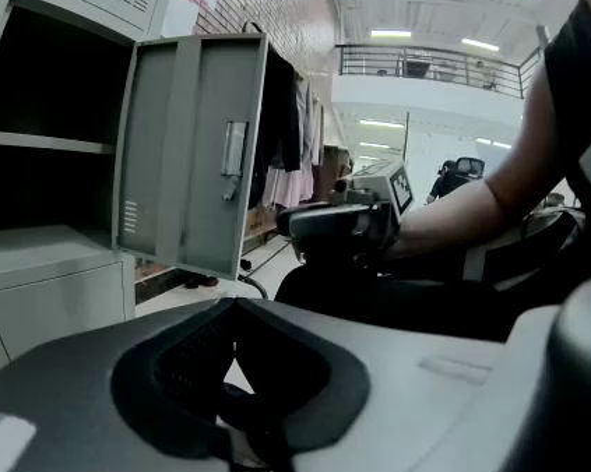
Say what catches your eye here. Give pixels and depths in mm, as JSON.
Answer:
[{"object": "grey sheet-metal locker door", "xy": [193, 152], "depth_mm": 298}]

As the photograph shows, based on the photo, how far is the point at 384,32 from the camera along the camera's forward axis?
8.666ft

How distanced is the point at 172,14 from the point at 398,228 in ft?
3.856

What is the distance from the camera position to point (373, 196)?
258 mm

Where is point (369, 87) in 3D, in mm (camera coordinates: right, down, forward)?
(1260, -2219, 2804)

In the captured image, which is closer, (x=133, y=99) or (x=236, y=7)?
(x=133, y=99)

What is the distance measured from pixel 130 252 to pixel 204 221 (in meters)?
0.170

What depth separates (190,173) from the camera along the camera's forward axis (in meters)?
0.307

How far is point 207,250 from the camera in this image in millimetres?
345

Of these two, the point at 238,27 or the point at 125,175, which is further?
the point at 238,27

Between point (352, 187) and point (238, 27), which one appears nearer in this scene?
point (352, 187)

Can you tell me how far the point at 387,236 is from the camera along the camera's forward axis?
260 millimetres

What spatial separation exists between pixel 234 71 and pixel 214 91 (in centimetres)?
4.7

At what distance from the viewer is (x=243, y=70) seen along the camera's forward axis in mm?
268

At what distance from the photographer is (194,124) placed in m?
0.285

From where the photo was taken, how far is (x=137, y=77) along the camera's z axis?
0.246 m

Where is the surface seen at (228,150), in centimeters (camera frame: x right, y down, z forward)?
(-10.2, -13.5, 30.0)

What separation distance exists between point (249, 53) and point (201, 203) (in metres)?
0.267
